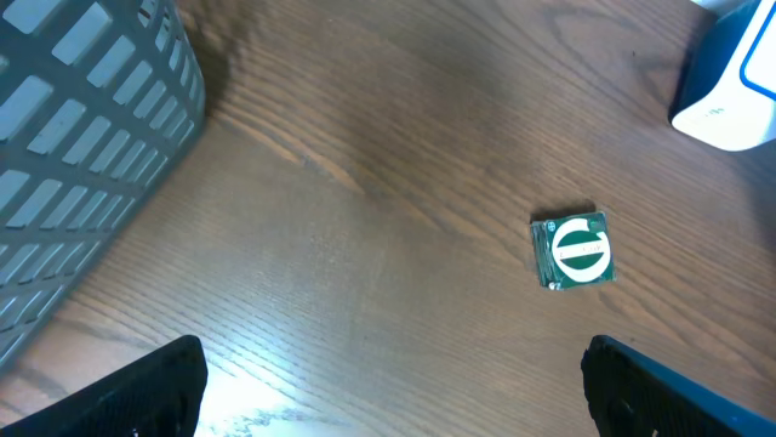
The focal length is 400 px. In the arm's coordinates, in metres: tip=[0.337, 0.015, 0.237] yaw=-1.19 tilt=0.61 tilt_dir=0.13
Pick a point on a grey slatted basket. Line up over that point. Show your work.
Grey slatted basket: at (103, 84)
Where the gripper would land: (338, 297)
Gap right in the picture ≈ -0.115 m
Gap up in the picture ≈ 0.102 m
Picture right, in the arm's axes = (cos(yaw), sin(yaw)) = (cos(-1.19), sin(-1.19)) = (0.372, -0.928)
Picture up, in the arm's axes = (-sin(yaw), cos(yaw)) = (0.928, 0.372)
Move = gap right · picture right + gap up · picture up = -0.115 · (0.372, -0.928) + 0.102 · (0.928, 0.372) = (0.052, 0.145) m
New position = tip + move = (0.337, 0.015) + (0.052, 0.145) = (0.389, 0.160) m
Length of the move = √(0.052² + 0.145²) = 0.154 m
Lined up before the move (within 0.02 m)? 0.154 ≥ 0.02, so no
